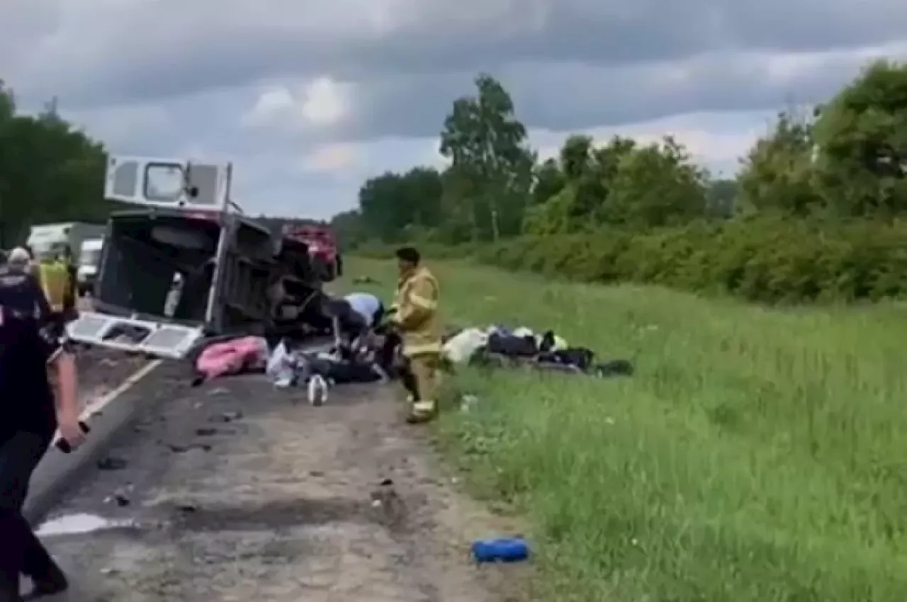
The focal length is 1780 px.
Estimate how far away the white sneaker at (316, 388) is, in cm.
1818.8
